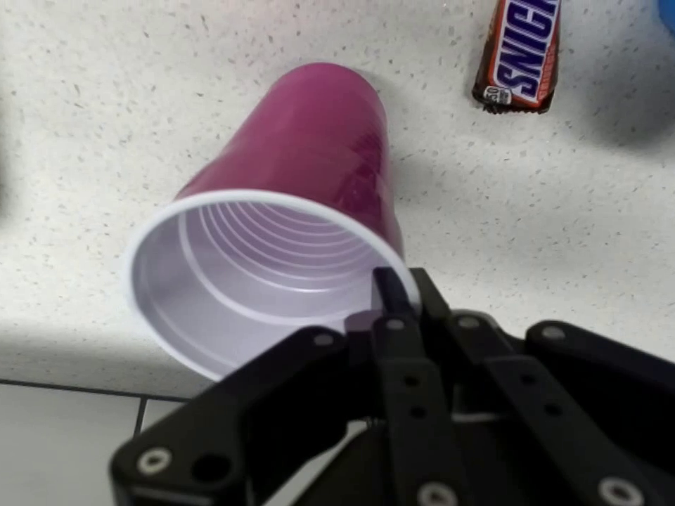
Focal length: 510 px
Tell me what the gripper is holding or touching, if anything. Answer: the rim of a purple cup
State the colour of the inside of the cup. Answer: The inside of the cup is white.
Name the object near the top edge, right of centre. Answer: a Snickers candy bar
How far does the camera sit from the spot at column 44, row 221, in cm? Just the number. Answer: 28.8
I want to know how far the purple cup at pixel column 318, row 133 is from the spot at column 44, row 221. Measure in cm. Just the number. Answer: 20.2
